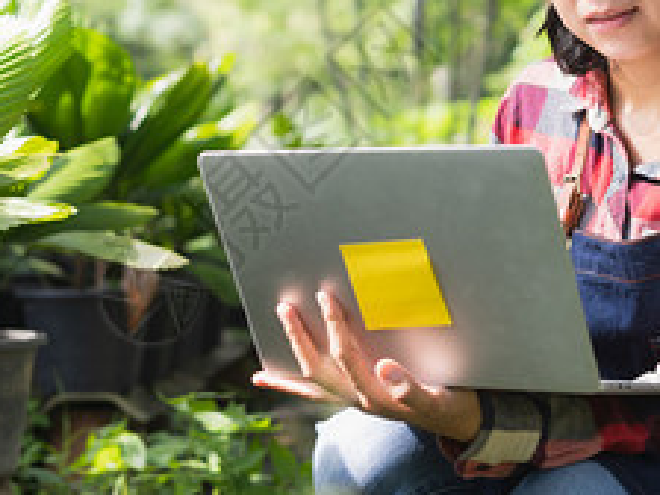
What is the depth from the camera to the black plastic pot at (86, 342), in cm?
285.0
